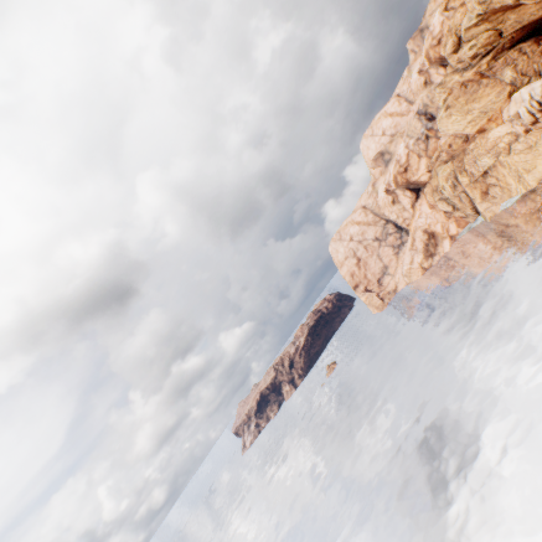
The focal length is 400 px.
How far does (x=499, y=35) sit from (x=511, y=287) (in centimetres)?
5158

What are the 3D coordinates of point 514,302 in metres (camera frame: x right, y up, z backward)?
(36.52, -5.00, -65.04)

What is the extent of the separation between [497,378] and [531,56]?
68861 mm

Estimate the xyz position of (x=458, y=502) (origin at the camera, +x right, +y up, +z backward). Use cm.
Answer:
(2048, -2597, -4580)

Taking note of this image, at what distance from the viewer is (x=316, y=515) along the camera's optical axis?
7604 centimetres

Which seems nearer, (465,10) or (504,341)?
(504,341)

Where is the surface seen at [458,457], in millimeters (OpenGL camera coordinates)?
(22832, -23270, -51305)

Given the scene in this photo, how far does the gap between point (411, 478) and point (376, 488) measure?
28.8ft

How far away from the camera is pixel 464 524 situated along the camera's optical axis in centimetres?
4297

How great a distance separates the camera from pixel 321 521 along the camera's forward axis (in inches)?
2849

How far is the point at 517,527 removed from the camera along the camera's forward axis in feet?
123

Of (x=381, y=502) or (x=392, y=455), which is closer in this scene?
(x=381, y=502)

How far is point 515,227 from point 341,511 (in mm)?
63142

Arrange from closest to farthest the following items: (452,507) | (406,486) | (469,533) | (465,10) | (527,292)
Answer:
(469,533) < (452,507) < (406,486) < (527,292) < (465,10)

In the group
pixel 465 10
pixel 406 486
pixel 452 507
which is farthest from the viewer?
pixel 465 10

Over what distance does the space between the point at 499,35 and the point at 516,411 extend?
7404 centimetres

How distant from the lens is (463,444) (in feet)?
171

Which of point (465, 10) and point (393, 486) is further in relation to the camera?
point (465, 10)

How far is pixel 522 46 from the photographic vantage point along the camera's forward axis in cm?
8616

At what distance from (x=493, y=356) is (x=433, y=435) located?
557 inches

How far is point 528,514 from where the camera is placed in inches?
1471

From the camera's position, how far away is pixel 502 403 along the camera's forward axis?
167 ft

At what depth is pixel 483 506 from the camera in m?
42.4
